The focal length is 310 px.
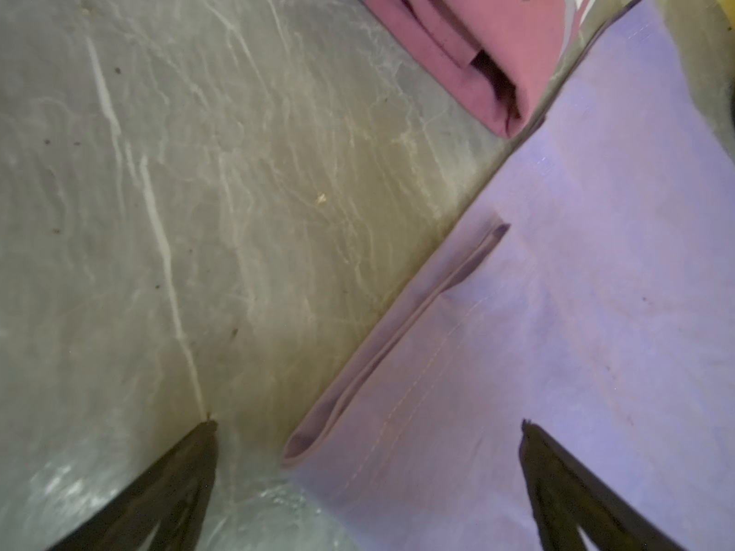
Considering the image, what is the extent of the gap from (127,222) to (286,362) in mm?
68

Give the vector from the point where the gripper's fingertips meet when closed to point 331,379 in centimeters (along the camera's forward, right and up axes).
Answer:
(2.0, -1.2, 1.1)

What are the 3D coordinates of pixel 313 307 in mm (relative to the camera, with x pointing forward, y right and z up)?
(116, -20, -11)

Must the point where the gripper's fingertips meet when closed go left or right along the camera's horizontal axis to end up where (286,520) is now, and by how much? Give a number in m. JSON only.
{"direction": "left", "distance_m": 0.026}

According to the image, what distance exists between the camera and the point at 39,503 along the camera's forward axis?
8.5 centimetres

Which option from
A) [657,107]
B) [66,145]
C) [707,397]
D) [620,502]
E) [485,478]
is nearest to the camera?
[620,502]

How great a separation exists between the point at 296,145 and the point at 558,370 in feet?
0.500

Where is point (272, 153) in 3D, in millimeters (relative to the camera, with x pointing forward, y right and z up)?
(117, -37, 44)

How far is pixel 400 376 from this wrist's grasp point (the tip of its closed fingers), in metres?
0.032

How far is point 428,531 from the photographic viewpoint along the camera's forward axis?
12.1 centimetres

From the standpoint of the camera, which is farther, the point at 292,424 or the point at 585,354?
the point at 585,354

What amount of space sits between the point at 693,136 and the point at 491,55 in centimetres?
20.3

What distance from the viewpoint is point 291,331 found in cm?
11.3

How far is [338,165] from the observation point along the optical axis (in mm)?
126

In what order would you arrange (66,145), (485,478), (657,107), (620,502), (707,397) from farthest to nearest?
(657,107) → (707,397) → (485,478) → (66,145) → (620,502)

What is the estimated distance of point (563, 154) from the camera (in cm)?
16.6

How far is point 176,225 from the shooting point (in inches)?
4.08

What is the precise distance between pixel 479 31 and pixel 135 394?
0.560ft

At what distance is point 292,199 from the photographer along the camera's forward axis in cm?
11.8

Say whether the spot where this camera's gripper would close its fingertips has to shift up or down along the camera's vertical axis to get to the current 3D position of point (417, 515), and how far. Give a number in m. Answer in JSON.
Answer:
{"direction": "down", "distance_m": 0.038}

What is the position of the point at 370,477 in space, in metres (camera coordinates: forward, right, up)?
(0.116, 0.001, -0.070)

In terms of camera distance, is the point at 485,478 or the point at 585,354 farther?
the point at 585,354

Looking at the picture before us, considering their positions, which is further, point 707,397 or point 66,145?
point 707,397

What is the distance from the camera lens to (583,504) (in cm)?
6.6

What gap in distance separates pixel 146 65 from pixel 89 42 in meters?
0.017

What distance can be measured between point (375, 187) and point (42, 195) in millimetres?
110

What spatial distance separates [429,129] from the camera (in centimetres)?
14.3
